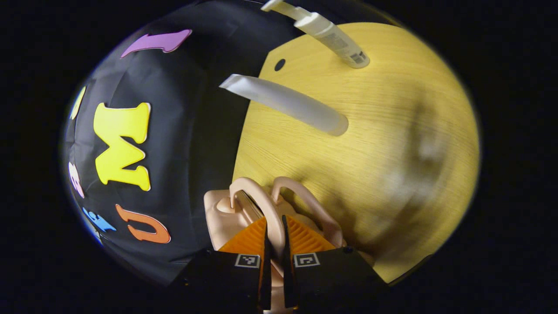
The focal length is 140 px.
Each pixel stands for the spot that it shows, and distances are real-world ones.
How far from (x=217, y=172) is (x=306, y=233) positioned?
46.1cm

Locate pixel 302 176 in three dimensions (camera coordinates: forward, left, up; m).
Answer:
(0.232, -0.041, -0.034)

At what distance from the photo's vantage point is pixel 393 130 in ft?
0.39

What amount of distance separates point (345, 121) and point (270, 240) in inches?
7.01

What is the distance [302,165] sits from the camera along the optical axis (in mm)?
235

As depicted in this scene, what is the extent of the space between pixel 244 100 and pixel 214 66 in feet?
0.63

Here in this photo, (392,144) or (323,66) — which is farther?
(323,66)

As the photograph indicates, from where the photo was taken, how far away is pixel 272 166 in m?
0.31

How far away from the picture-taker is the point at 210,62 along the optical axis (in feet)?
1.03

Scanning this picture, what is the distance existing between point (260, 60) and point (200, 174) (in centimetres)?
53.9

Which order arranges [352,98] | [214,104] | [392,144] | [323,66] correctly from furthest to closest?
[214,104], [323,66], [352,98], [392,144]

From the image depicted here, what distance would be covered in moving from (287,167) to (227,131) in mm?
301

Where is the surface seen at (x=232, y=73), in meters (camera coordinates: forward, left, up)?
(0.375, 0.161, 0.336)

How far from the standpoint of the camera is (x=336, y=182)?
17.9cm

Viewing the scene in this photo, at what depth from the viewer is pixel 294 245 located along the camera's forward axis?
0.269 feet

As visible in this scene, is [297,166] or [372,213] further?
[297,166]

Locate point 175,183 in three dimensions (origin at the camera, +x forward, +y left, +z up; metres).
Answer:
(0.398, 0.376, -0.103)

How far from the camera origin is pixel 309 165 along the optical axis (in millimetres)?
223

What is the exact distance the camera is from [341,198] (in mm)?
168

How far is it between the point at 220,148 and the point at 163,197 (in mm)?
332

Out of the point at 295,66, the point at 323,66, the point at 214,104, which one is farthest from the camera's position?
the point at 214,104

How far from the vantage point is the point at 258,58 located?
1.287 ft

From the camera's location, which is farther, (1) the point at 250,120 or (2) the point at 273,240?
(1) the point at 250,120
